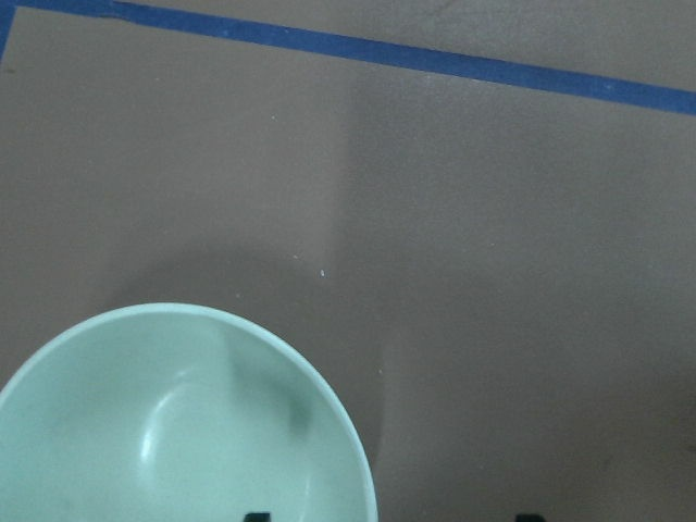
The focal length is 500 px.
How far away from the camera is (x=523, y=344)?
0.204 metres

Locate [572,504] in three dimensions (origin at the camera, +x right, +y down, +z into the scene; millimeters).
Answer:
(88, 96, 197)

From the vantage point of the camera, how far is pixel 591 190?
0.679 feet

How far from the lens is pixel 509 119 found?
0.698 feet

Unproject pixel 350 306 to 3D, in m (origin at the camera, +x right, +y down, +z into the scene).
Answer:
(0.001, 0.020, 0.212)

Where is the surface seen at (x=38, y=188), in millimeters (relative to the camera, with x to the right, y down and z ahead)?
(-142, -32, 230)

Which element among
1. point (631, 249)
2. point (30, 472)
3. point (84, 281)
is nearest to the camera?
point (30, 472)

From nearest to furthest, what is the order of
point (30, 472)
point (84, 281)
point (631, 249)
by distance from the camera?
1. point (30, 472)
2. point (631, 249)
3. point (84, 281)

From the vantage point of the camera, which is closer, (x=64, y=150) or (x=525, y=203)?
(x=525, y=203)

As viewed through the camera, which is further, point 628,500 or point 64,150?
point 64,150

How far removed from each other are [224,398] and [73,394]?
55 millimetres

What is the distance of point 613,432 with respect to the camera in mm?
198

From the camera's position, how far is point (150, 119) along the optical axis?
8.98 inches

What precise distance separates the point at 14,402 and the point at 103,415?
3.1cm

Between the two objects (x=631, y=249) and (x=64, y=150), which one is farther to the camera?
(x=64, y=150)

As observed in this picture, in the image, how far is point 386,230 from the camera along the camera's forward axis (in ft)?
0.700

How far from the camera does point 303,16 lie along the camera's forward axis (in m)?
0.226

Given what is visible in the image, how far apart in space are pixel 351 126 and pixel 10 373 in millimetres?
187

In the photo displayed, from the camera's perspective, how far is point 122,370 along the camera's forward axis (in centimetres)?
19.0

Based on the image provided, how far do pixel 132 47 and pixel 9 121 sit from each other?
0.222ft

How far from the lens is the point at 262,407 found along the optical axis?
203mm

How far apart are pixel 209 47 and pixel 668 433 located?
25.2 centimetres

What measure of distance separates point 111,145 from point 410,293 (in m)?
0.150
